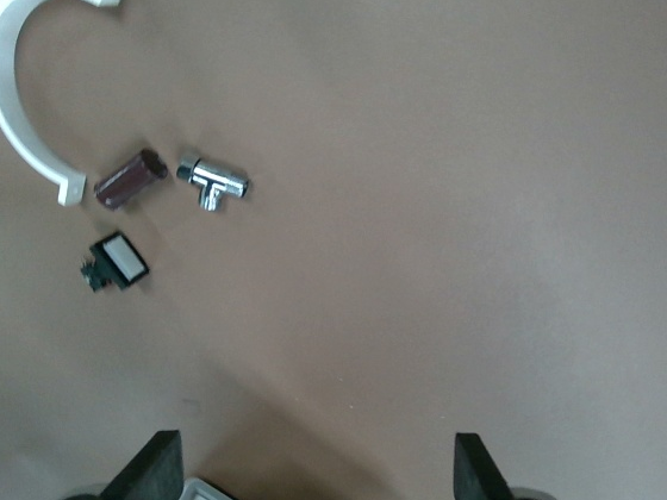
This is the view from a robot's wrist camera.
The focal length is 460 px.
Locate the tape with one point. not in frame
Locate the chrome tee fitting with one point. 212,183
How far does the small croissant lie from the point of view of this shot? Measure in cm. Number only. not visible
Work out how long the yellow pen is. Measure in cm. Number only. not in frame
